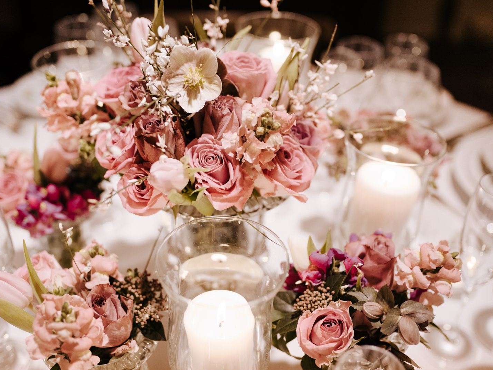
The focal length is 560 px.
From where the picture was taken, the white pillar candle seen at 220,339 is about 475mm away.
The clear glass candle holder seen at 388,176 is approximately 97mm in width.
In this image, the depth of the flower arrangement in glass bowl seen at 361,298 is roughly 491mm.
